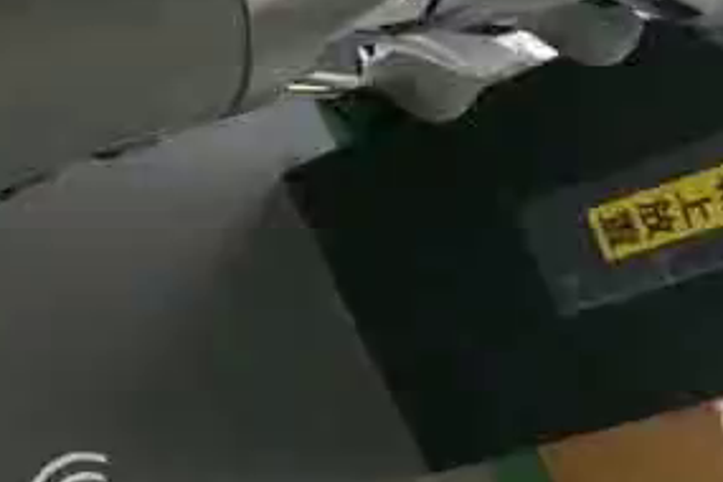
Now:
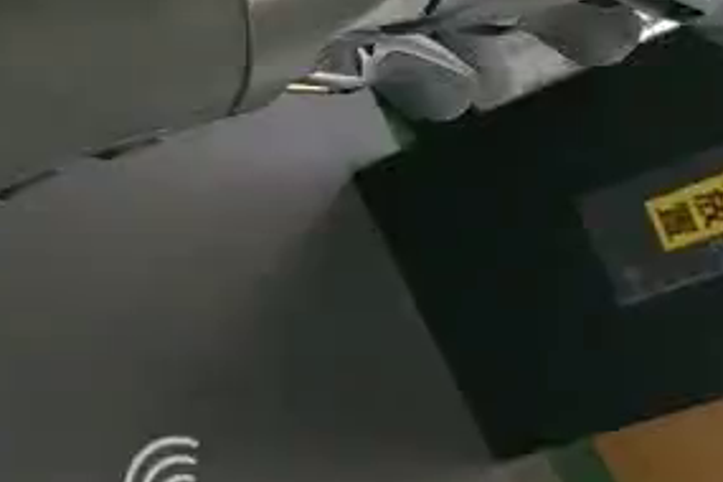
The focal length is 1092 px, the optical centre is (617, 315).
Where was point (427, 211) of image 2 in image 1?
[362, 219]
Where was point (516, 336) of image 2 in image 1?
[454, 344]
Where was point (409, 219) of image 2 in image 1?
[343, 227]
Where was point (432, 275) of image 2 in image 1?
[368, 280]
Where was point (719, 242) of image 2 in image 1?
[662, 253]
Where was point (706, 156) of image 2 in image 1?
[650, 165]
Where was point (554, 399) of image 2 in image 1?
[493, 410]
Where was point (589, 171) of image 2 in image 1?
[531, 177]
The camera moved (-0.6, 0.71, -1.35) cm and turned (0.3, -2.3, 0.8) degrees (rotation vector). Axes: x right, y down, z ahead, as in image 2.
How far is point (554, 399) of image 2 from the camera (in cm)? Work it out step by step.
Match in image 1: (493, 410)
Lens distortion: small
With the camera's turn undone = (493, 410) rotated by (-0.3, 2.3, -0.8) degrees = (539, 417)
Disparity in y = 417 − 399 = 18 px
Pixels from centre = 417 − 315 = 102 px
Depth = (focal length × move down − pixels from centre × move ahead) ÷ disparity = (1092 × 0.71 − 102 × (-1.35)) ÷ 18 = (775.32 − (-137.7)) ÷ 18 = 913.02 ÷ 18 = 50.7 cm
